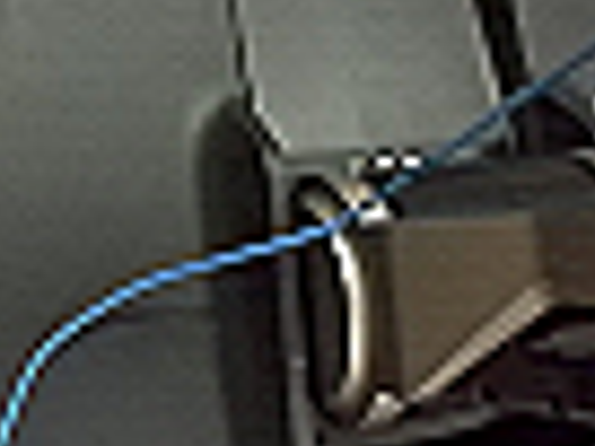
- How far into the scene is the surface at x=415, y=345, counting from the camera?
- Approx. 33.6 cm.
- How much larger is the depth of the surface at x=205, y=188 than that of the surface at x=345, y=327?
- Approx. 7.1 cm.
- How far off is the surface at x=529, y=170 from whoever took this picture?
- Approx. 40.9 cm.
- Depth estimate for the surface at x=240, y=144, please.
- Approx. 43.3 cm.
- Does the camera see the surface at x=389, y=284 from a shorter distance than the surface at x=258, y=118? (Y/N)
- Y.
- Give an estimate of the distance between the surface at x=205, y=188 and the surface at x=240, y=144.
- Approx. 3.2 cm.
